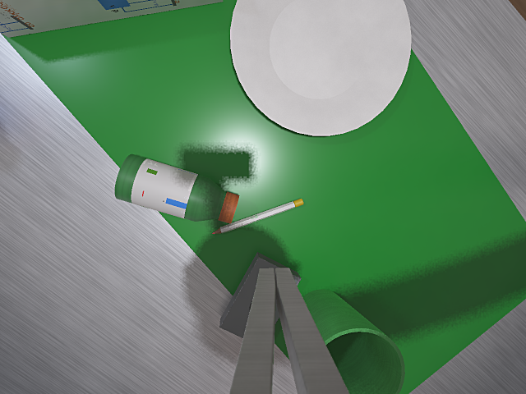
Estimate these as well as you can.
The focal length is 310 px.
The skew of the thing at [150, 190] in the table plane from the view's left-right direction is 18 degrees.
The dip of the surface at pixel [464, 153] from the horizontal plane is 0 degrees.
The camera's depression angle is 82 degrees.
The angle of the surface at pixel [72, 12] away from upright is 0 degrees.
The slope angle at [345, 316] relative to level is 83 degrees.
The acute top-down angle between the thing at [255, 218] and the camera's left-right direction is 19 degrees.
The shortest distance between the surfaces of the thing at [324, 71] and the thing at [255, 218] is 2.7 inches.
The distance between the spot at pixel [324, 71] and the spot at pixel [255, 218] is 6.7 inches.
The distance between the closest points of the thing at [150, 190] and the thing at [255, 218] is 0.4 inches.
